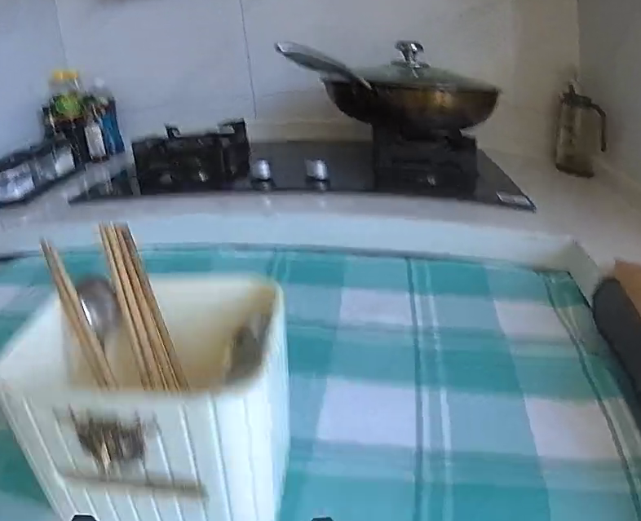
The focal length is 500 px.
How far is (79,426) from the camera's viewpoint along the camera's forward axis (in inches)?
8.78

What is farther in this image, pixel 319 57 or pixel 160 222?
pixel 160 222

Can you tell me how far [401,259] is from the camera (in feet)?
2.115

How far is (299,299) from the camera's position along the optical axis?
1.820 ft

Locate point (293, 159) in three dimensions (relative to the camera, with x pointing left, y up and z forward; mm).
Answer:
(43, 190, 929)

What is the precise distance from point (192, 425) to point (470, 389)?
0.276m

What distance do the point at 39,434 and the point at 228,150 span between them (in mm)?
760

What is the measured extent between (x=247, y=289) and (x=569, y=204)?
64.1 cm

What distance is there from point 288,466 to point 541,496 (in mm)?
188

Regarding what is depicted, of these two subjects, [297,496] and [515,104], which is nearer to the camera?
[297,496]

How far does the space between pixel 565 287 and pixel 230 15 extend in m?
0.918

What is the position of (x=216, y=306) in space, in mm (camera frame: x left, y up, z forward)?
(69, -31, 328)

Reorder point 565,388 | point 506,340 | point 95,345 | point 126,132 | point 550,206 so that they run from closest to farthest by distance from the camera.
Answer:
point 95,345 → point 565,388 → point 506,340 → point 550,206 → point 126,132

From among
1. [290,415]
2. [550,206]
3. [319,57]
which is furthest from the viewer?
[550,206]

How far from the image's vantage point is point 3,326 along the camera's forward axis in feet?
1.710

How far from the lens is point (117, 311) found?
324 millimetres

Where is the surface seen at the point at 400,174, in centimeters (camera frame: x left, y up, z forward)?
(-13.3, 14.5, 81.3)

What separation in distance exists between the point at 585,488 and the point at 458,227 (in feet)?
1.246

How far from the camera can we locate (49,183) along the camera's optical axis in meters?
0.926

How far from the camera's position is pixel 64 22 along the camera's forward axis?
42.91 inches

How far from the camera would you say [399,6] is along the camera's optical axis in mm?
1035

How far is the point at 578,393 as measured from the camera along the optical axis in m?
0.406

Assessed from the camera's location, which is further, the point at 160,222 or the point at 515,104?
the point at 515,104
